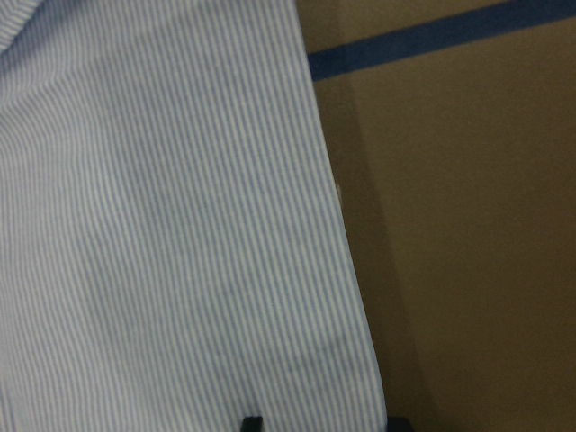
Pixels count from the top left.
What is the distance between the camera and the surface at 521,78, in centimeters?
13.8
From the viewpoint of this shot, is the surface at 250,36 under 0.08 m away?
no
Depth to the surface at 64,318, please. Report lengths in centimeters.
17.4
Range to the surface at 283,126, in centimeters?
15.0
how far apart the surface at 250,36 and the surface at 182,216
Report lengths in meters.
0.071
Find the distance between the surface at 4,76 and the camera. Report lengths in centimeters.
17.1
